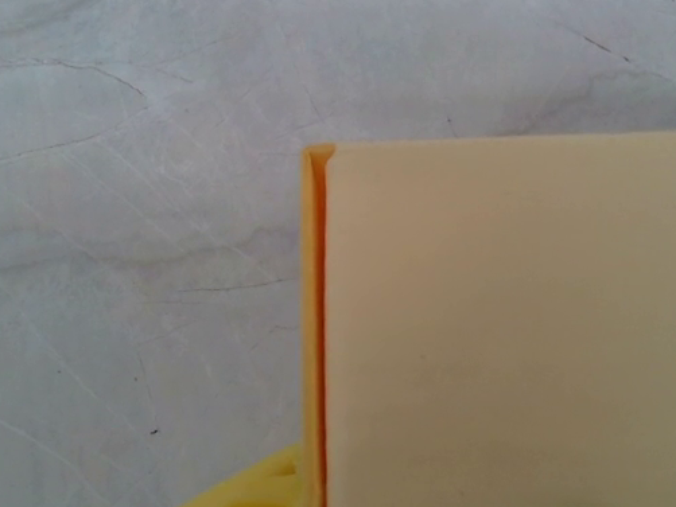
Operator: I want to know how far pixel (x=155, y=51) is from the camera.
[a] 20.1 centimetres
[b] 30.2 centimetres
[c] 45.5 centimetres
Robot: a
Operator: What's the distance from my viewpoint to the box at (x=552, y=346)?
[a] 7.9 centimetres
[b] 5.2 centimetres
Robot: b
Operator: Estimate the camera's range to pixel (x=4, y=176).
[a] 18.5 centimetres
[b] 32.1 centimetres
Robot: a
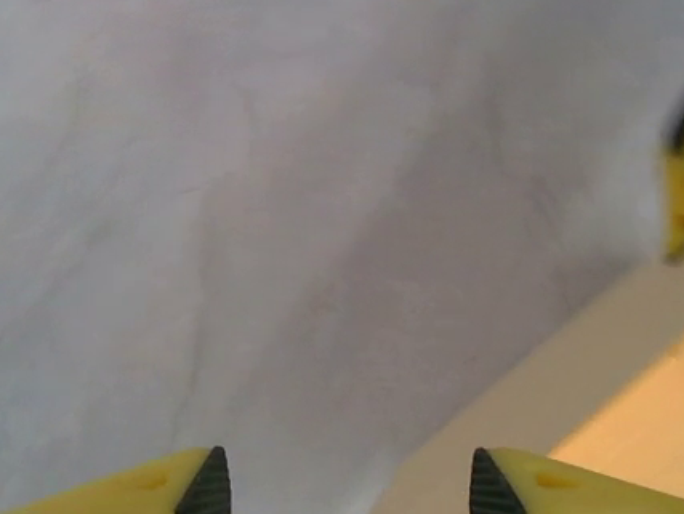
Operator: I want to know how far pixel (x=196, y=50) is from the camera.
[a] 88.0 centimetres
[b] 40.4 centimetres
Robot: b
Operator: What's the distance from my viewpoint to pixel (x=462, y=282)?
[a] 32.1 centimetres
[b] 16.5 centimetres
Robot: a
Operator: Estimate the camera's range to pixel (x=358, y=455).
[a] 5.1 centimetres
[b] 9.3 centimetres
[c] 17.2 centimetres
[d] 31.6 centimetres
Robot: d
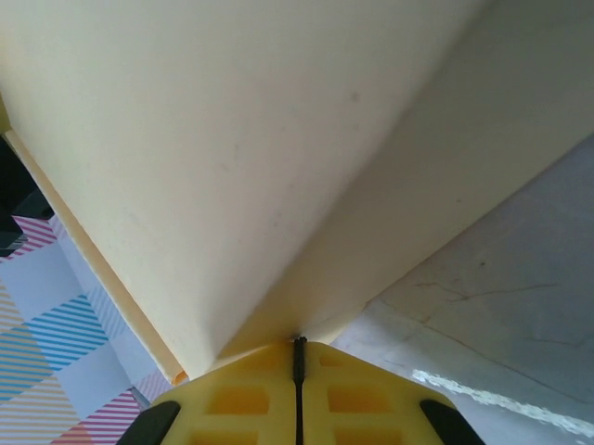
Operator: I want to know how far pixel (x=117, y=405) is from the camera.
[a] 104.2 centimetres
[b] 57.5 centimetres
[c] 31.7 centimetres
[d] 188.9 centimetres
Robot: b
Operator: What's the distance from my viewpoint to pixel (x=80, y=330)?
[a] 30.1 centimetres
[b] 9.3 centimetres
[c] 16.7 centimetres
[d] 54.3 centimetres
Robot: d
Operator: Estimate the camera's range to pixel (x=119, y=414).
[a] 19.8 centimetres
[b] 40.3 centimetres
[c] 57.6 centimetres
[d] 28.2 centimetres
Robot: c
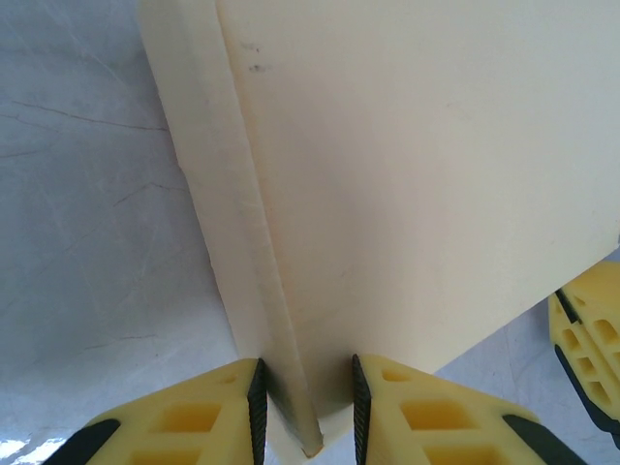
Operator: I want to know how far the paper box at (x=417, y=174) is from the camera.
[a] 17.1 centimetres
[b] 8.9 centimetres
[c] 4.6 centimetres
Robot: b
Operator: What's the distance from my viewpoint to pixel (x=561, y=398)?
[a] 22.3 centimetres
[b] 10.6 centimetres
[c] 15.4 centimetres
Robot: a
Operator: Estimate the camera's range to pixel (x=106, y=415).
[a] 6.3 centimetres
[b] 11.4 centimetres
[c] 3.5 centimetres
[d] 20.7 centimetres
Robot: a
